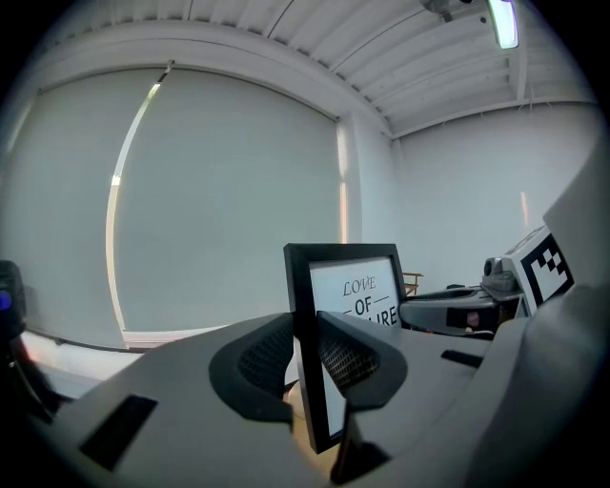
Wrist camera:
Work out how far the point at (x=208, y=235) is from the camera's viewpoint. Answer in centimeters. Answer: 85 cm or so.
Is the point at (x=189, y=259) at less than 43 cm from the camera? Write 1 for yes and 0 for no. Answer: 0
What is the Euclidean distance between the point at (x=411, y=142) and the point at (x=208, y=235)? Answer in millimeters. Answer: approx 3233 mm
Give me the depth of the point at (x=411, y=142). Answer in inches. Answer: I'd say 76 in.
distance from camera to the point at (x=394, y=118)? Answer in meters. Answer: About 1.83 m from the camera.
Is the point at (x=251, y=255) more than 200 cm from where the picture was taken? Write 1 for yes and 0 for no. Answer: 0
